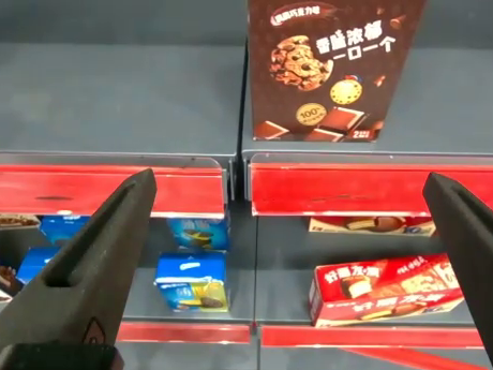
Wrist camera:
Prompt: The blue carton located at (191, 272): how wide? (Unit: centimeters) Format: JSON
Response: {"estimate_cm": 10}

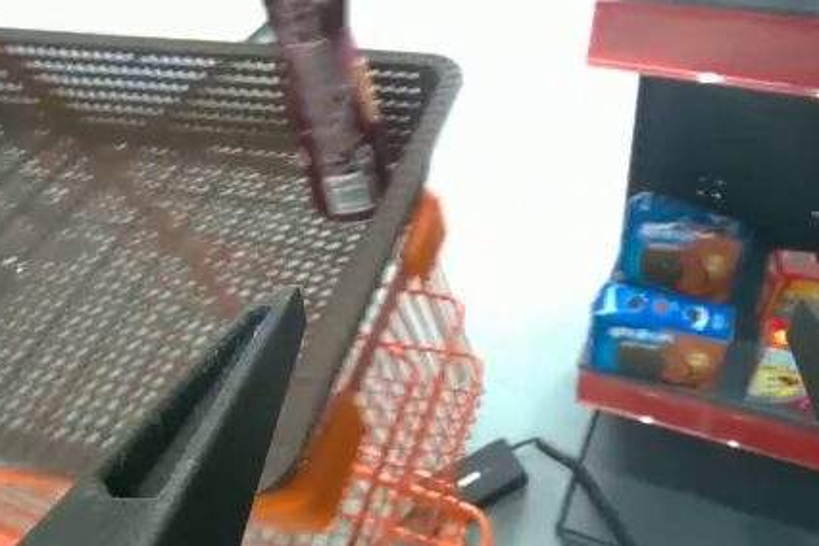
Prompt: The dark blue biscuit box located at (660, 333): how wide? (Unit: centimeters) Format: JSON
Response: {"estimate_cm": 13}

